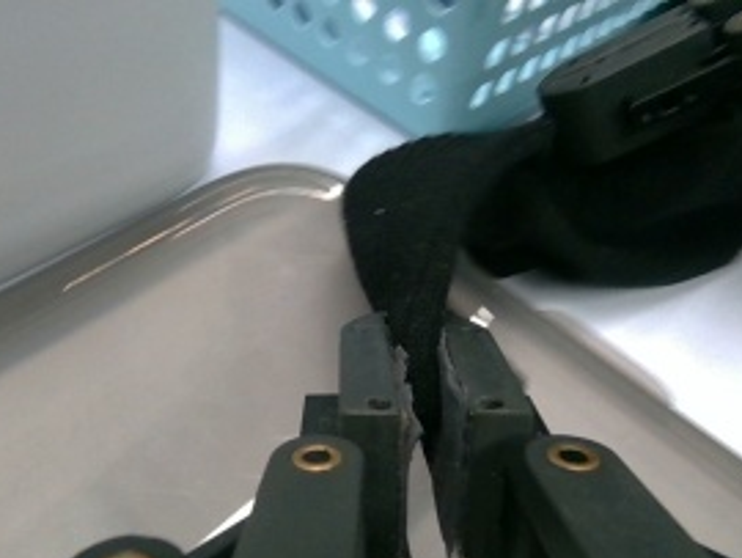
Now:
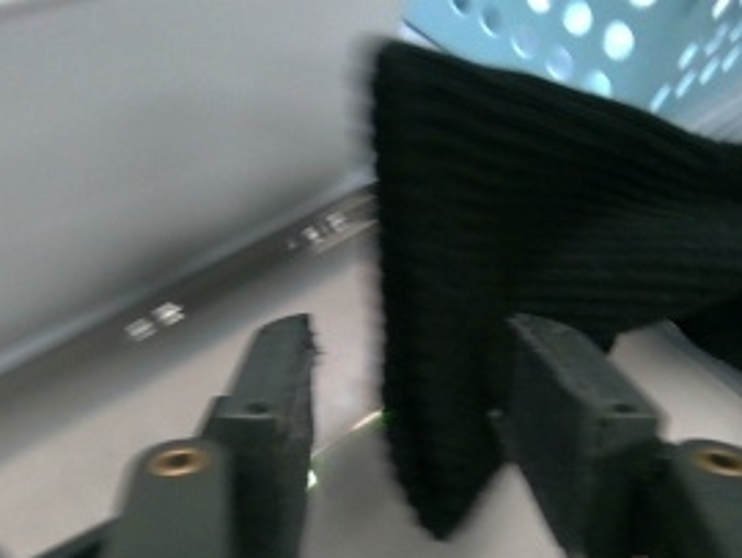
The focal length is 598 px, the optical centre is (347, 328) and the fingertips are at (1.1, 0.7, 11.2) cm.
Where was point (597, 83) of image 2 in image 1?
[420, 87]
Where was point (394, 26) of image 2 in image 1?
[219, 23]
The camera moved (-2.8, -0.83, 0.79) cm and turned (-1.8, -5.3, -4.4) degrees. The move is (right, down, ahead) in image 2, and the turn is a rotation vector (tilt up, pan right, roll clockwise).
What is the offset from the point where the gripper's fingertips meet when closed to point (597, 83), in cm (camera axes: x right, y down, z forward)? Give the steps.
In image 1: (420, 87)
Lens distortion: small
With the camera's turn undone = (420, 87) rotated by (1.8, 5.3, 4.4) degrees = (498, 69)
Disparity in x = 498 − 597 = -99 px
Pixels from centre = 498 − 347 = 151 px
Depth = (focal length × move right − pixels from centre × move ahead) ÷ disparity = (598 × (-2.8) − 151 × 0.79) ÷ (-99) = (-1674.4 − 119.29) ÷ (-99) = -1793.69 ÷ (-99) = 18.1 cm
Right of the camera ≈ 7.7 cm
Down from the camera ≈ -7.5 cm
From the fingertips = (right, down, depth) − fingertips = (7.7, -7.5, 18.1) − (1.1, 0.7, 11.2) = (6.6, -8.2, 6.9) cm
If I closed now, would that point be between the fingertips? no
